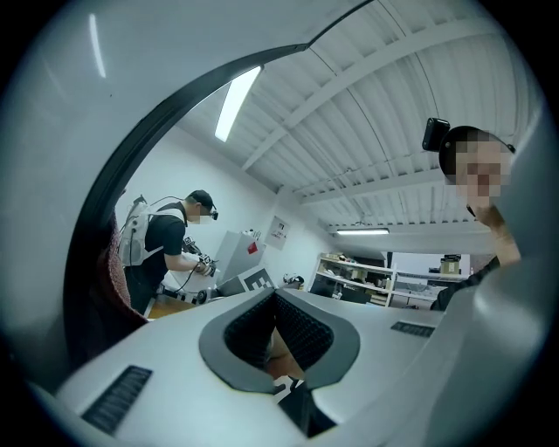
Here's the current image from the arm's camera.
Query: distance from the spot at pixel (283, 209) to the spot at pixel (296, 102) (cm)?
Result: About 201 cm, straight-line.
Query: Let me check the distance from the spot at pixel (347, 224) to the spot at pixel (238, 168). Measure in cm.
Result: Close to 323 cm.
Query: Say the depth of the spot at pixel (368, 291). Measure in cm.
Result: 241 cm, roughly.
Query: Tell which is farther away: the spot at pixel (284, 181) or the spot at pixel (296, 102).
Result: The spot at pixel (284, 181) is more distant.
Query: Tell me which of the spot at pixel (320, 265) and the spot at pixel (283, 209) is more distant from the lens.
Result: That's the spot at pixel (320, 265).
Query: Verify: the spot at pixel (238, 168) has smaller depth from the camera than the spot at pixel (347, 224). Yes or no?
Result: Yes
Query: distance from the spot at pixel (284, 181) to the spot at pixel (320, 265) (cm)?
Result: ~258 cm
